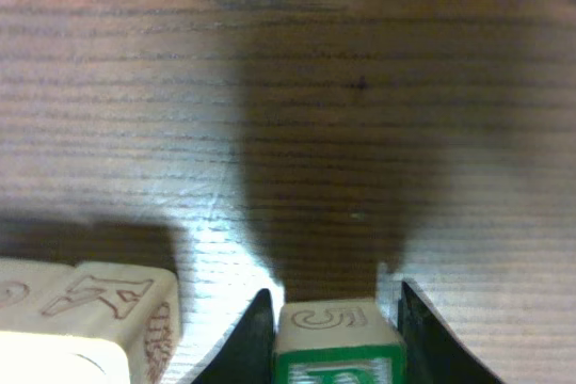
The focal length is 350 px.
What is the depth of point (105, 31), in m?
0.084
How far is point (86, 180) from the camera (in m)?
0.096
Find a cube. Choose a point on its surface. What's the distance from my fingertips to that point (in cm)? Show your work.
Where the fingertips would meet: pixel (326, 317), depth ≈ 9.5 cm
Cube: pixel (338, 346), depth ≈ 7.4 cm
Forward = object depth - fingertip depth = 7.4 - 9.5 = -2.1 cm
Right of the fingertips ≈ 0.3 cm
Down from the fingertips ≈ -0.1 cm
Total distance = √(forward² + right² + down²) = √((-2.1)² + 0.3² + (-0.1)²) = 2.1 cm
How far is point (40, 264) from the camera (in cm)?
10.2
